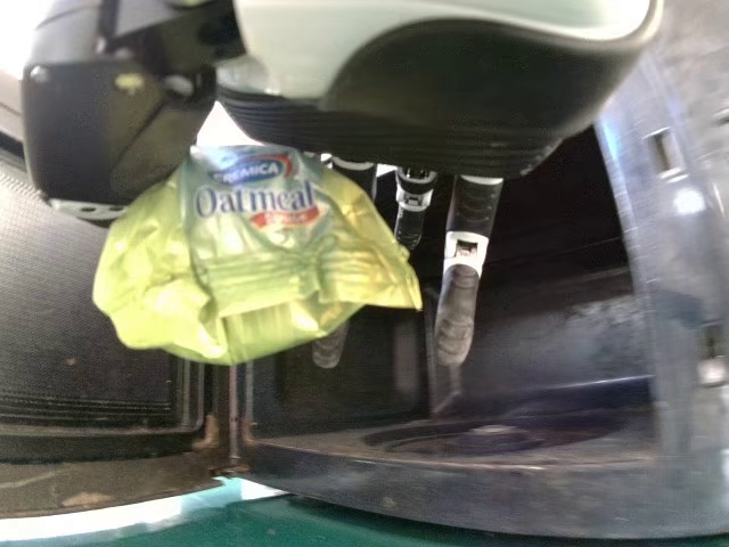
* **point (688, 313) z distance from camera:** 14.9 centimeters.
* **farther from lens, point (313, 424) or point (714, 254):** Point (313, 424).
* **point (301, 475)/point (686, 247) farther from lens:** Point (301, 475).
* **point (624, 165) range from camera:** 18.5 centimeters.
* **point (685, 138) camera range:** 16.3 centimeters.
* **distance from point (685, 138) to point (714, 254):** 5.6 centimeters.
